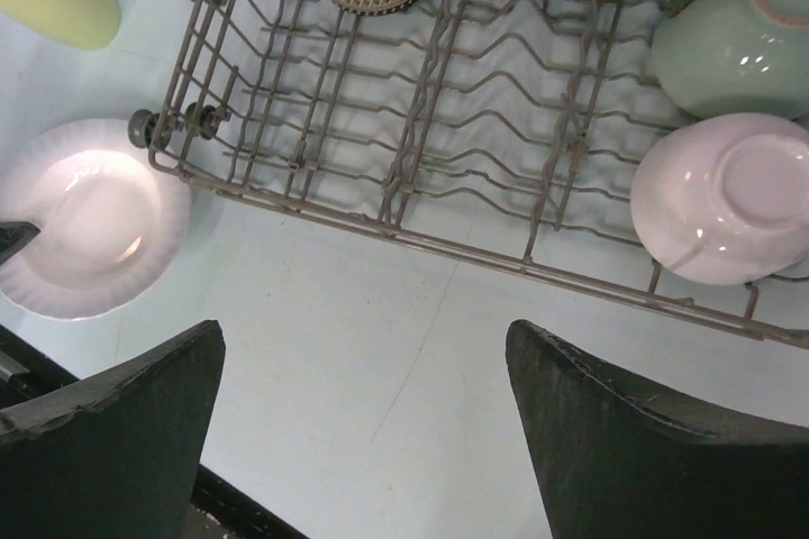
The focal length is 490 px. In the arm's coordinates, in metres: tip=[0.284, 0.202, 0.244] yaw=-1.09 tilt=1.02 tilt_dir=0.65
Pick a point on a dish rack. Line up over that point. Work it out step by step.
Dish rack: at (442, 128)
Going straight down, the gripper lands at: (448, 325)
Gap right in the image ≈ 0.000 m
Gap up in the image ≈ 0.156 m
Image right, in the arm's axes = (cos(yaw), sin(yaw)) = (cos(-1.09), sin(-1.09)) = (0.462, -0.887)
Image up, in the arm's axes = (-sin(yaw), cos(yaw)) = (0.887, 0.462)
Move = gap right × image right + gap up × image up = 0.000 × (0.462, -0.887) + 0.156 × (0.887, 0.462) = (0.138, 0.072) m
Goal = tip + move = (0.284, 0.202) + (0.138, 0.072) = (0.422, 0.274) m
Distance to move = √(0.138² + 0.072²) = 0.156 m
Already lined up (within 0.02 m)? 0.156 ≥ 0.02, so no
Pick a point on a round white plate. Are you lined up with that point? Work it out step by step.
Round white plate: at (107, 208)
Going straight down, the gripper lands at: (448, 325)
Gap right in the image ≈ -0.322 m
Gap up in the image ≈ 0.114 m
Image right, in the arm's axes = (cos(yaw), sin(yaw)) = (cos(-1.09), sin(-1.09)) = (0.462, -0.887)
Image up, in the arm's axes = (-sin(yaw), cos(yaw)) = (0.887, 0.462)
Move = gap right × image right + gap up × image up = -0.322 × (0.462, -0.887) + 0.114 × (0.887, 0.462) = (-0.048, 0.338) m
Goal = tip + move = (0.284, 0.202) + (-0.048, 0.338) = (0.236, 0.540) m
Distance to move = √((-0.048)² + 0.338²) = 0.341 m
Lined up (within 0.02 m)? 0.341 ≥ 0.02, so no
